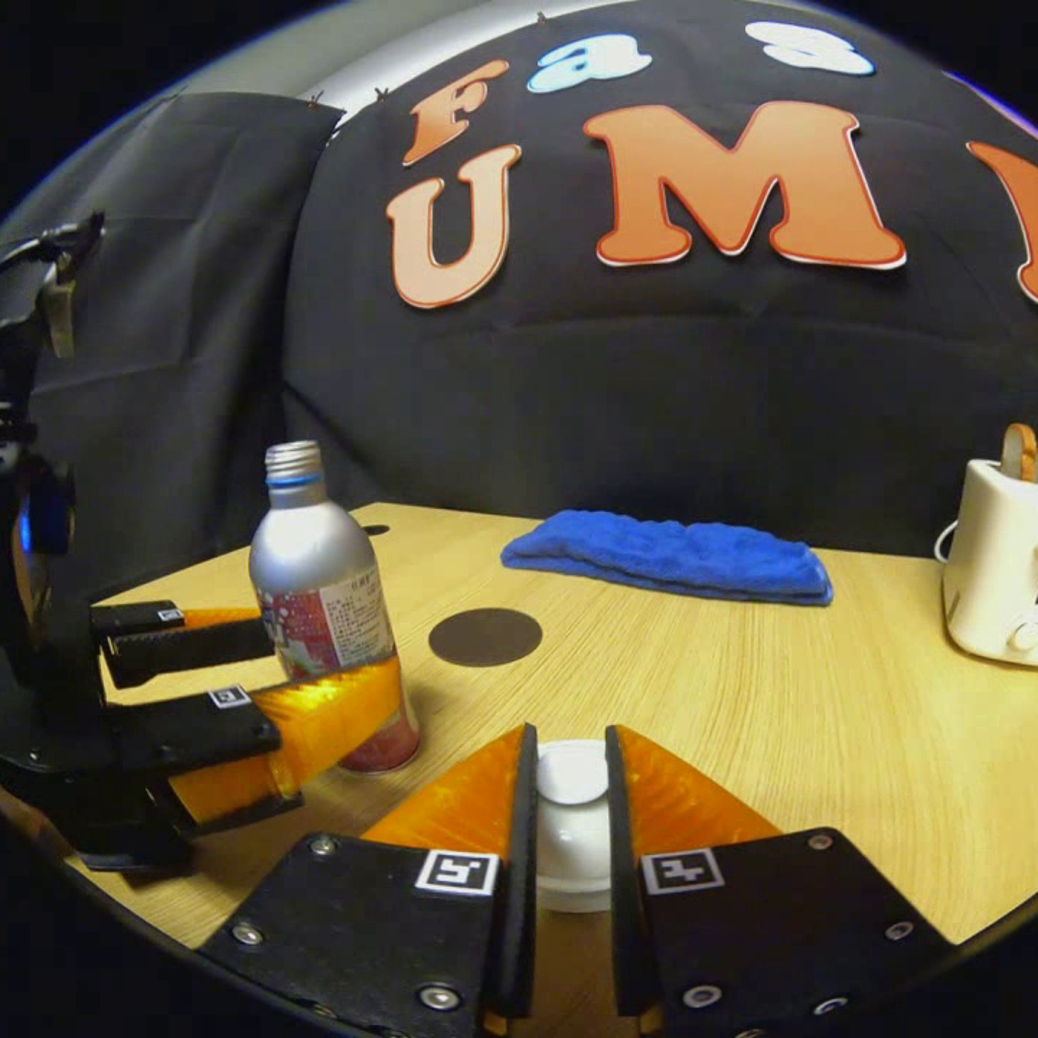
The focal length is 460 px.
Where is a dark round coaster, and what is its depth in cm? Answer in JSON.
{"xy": [485, 636], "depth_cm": 38.7}
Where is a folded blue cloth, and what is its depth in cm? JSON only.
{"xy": [669, 555], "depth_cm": 48.6}
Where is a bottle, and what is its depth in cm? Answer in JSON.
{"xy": [323, 606], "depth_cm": 17.8}
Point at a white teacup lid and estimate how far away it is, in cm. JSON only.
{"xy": [573, 858], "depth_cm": 9.0}
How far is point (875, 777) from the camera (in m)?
0.182
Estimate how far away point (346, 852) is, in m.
0.062
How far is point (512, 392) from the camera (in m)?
0.628
